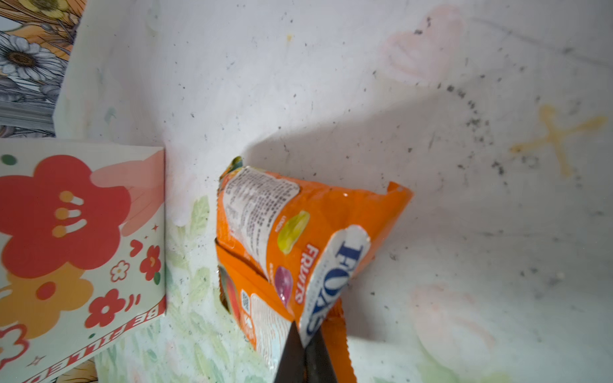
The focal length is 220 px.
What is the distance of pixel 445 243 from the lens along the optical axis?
110 mm

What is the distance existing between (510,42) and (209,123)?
0.688 ft

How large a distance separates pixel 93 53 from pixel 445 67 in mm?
525

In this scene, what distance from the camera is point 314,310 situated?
0.242 ft

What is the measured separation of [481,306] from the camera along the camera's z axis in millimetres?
103

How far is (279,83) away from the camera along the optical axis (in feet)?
0.54

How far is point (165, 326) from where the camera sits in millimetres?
290

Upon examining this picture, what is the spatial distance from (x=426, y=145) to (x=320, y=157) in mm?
61

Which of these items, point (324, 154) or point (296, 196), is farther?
point (324, 154)

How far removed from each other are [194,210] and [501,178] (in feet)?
0.81

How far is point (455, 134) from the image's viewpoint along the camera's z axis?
107 mm

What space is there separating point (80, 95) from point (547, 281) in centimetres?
67.6

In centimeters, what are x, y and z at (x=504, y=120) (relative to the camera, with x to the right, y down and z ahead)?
(8.4, -2.8, 9.7)

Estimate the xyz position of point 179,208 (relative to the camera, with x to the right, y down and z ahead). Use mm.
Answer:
(-145, 19, 252)

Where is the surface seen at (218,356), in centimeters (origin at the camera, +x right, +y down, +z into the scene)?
(-9.3, 16.3, 22.5)

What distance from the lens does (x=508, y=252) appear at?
9.7 centimetres

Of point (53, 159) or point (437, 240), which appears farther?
point (53, 159)

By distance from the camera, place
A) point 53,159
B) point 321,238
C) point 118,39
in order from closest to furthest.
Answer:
1. point 321,238
2. point 53,159
3. point 118,39

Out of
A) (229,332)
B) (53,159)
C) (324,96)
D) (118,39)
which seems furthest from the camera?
(118,39)

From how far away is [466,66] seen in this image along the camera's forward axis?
0.10 metres

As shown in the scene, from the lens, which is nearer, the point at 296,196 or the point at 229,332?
the point at 296,196

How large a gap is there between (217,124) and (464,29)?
0.599 ft

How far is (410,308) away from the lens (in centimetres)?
12.0
